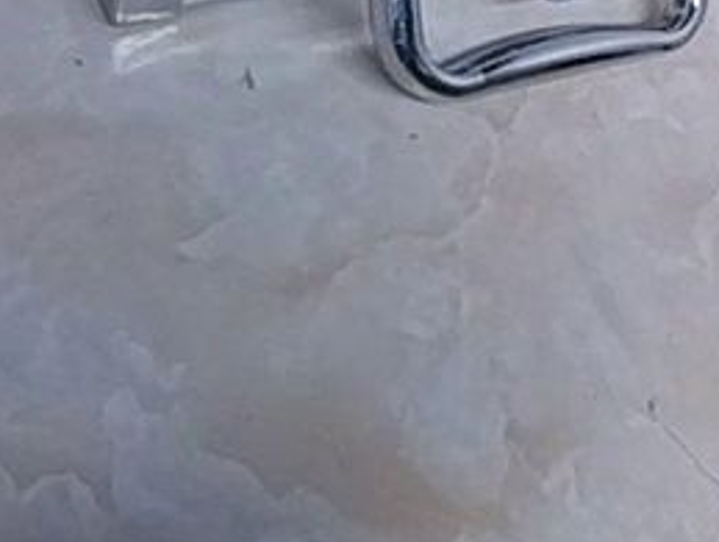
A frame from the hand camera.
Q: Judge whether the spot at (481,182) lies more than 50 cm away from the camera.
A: No.
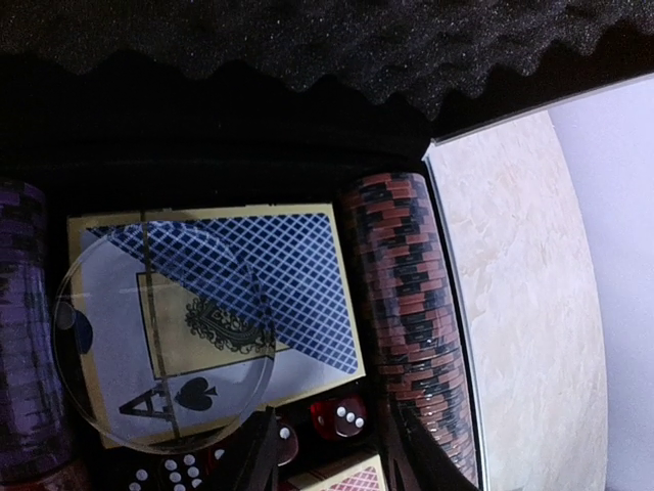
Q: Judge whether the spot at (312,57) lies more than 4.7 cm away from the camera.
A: Yes.
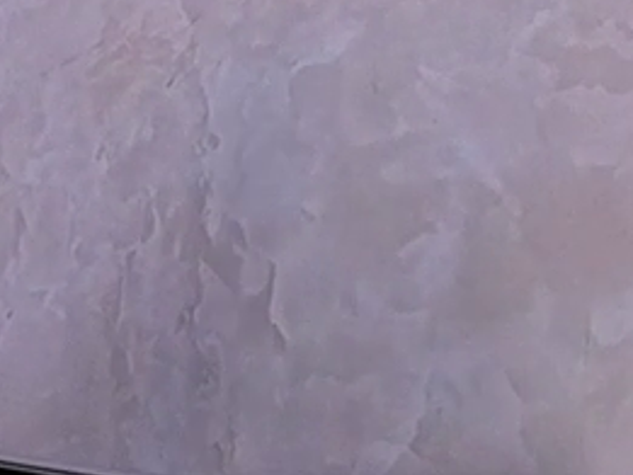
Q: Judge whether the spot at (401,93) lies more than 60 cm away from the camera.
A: No.
